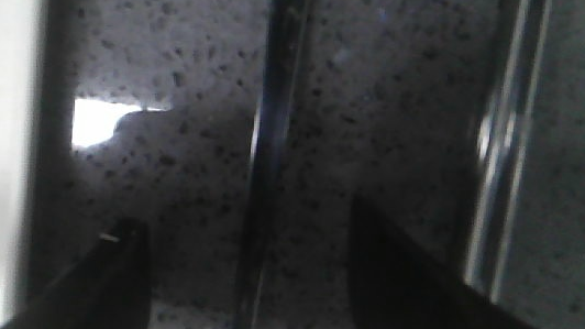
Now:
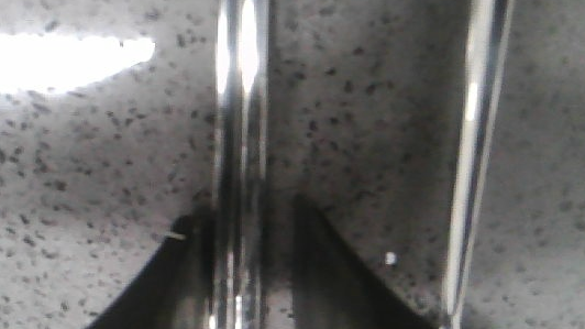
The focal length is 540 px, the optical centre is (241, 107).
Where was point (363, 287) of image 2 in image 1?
on the gripper
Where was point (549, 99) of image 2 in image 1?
out of view
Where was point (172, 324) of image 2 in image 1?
on the gripper
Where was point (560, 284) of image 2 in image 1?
out of view
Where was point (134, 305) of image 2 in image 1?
on the gripper
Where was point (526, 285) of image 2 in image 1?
out of view
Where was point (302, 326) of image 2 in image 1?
on the gripper
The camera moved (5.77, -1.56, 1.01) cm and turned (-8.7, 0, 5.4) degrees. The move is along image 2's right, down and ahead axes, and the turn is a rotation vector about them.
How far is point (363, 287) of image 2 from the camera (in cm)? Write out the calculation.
Same point in image 1: it moves with the camera, so can't triangulate
Depth ~ 8.2 cm
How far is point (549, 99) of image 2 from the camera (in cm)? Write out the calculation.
Same point in image 1: out of view, so can't triangulate
Depth ~ 11.7 cm
